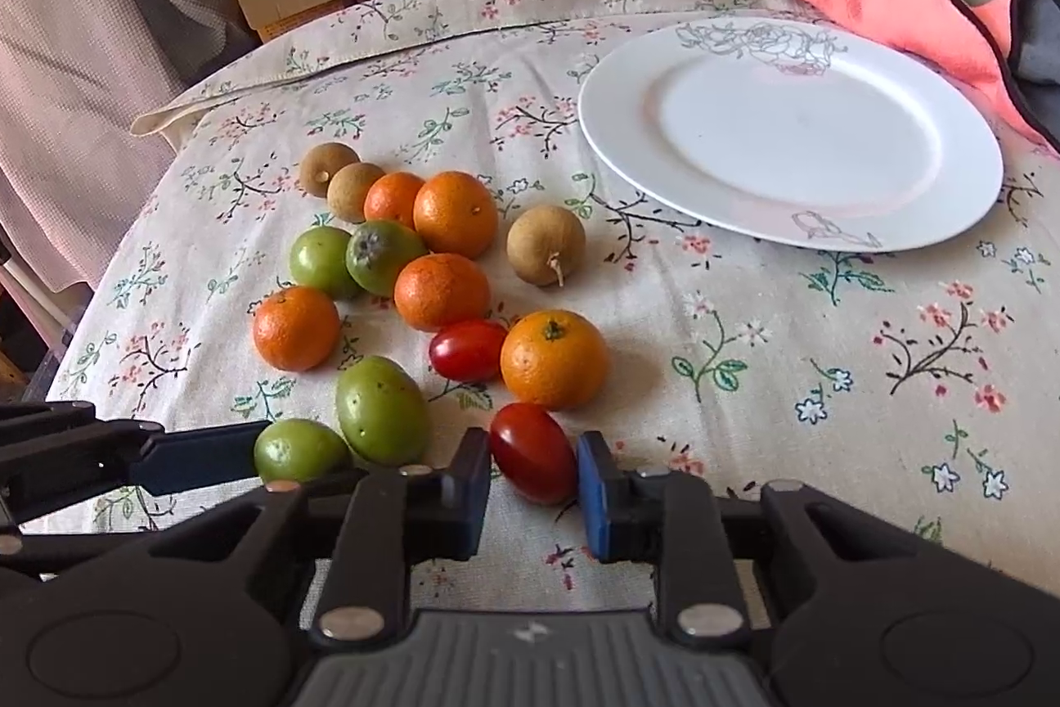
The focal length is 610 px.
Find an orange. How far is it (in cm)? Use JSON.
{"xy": [555, 358], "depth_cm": 17.2}
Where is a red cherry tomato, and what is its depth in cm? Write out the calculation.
Position in the image: (532, 463)
Edge pixels: (506, 478), (564, 430)
Size in pixels = √((564 − 506)² + (478 − 430)²) = 75 px
Actual size ≈ 1.9 cm
Distance from the camera = focal length × actual size ÷ size in pixels = 610 × 1.9 ÷ 75 = 15.5 cm
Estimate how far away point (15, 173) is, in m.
0.46
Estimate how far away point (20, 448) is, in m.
0.11
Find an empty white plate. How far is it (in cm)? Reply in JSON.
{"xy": [788, 144], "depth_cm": 25.0}
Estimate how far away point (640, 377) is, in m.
0.19
